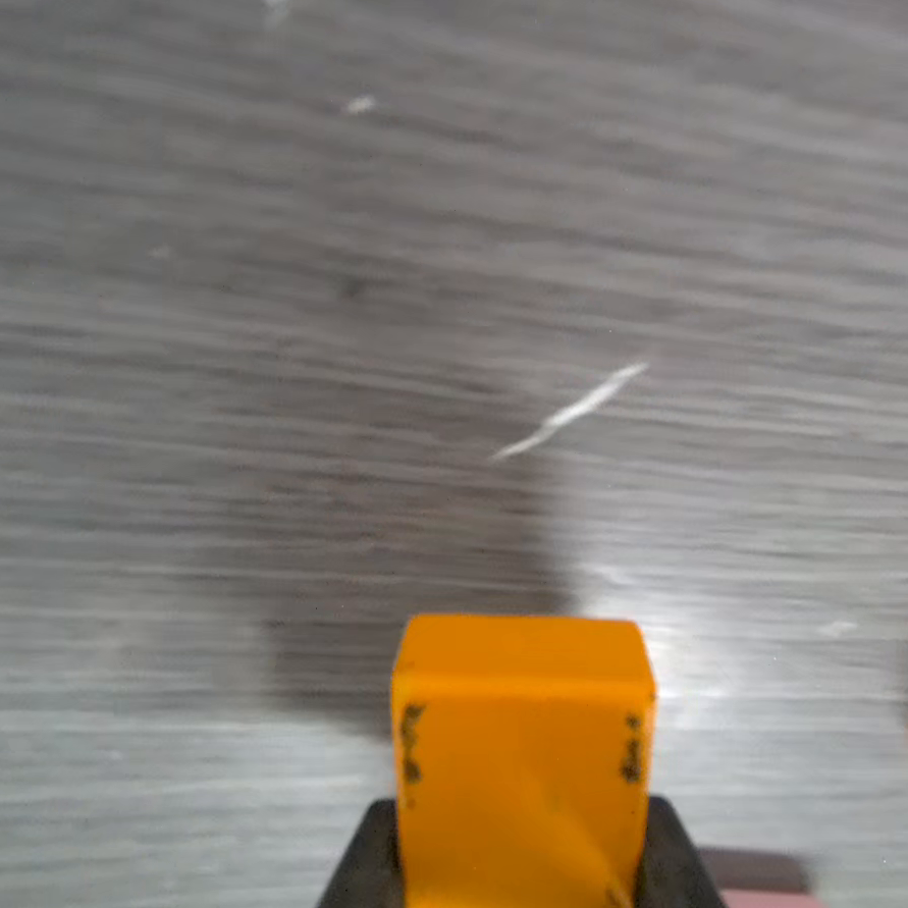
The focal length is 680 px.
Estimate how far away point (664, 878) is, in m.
0.08
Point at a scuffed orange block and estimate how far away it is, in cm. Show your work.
Location: (525, 698)
Edges: (399, 840), (642, 843)
Apparent span = sqrt((642 - 399)^2 + (843 - 840)^2) = 243 px
Real span ≈ 2.8 cm
Distance = focal length * real span / apparent span = 680 * 2.8 / 243 = 7.8 cm
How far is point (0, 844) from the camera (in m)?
0.10
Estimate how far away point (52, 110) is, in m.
0.07
